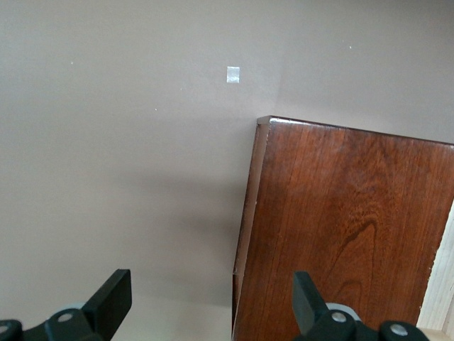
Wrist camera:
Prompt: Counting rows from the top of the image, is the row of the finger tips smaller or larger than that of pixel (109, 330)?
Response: Smaller.

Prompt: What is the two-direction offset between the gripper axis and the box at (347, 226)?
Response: 168 millimetres right / 26 millimetres down.

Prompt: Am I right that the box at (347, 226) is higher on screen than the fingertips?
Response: Yes.

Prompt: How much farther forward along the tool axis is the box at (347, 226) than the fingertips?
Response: Roughly 198 millimetres.

